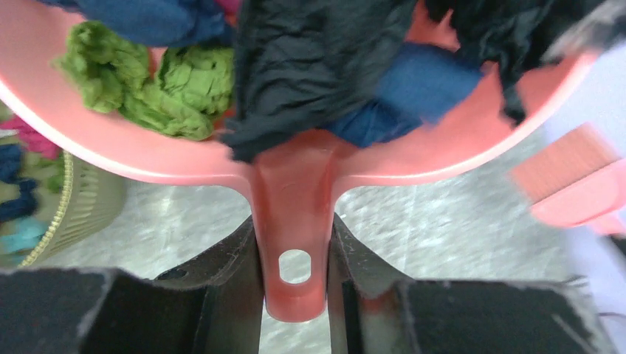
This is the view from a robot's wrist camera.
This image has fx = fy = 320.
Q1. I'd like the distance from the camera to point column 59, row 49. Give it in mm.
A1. 88

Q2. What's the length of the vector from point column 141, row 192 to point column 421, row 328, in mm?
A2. 500

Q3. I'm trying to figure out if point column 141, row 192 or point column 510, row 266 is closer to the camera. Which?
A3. point column 141, row 192

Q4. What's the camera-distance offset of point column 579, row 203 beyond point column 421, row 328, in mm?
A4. 392

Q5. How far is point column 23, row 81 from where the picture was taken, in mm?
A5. 77

